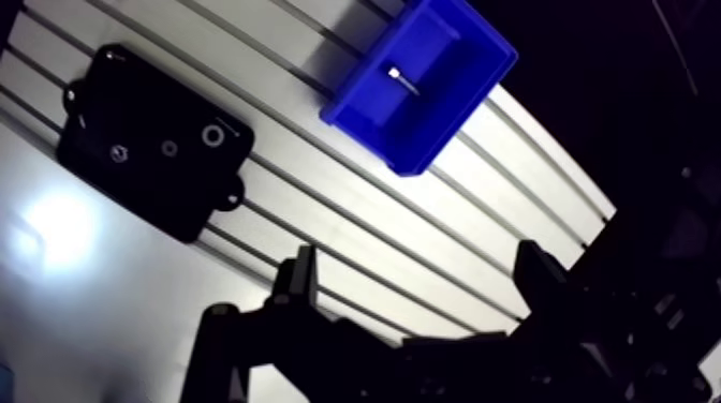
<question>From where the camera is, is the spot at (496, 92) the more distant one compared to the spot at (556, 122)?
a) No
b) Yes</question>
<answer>a</answer>
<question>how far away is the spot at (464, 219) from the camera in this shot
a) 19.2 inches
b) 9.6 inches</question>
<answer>a</answer>
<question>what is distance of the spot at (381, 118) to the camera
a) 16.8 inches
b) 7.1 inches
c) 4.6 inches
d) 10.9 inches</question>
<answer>a</answer>
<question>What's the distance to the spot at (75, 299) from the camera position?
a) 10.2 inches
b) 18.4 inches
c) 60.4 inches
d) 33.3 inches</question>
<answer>b</answer>
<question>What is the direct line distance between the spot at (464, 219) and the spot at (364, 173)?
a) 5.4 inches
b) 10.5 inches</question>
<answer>a</answer>
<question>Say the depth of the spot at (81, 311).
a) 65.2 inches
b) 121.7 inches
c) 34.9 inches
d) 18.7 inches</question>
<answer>d</answer>
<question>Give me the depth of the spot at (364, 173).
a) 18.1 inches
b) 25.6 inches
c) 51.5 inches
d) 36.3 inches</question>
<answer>a</answer>
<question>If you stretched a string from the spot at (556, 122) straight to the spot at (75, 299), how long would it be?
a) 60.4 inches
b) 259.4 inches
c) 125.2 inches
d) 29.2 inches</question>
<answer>a</answer>
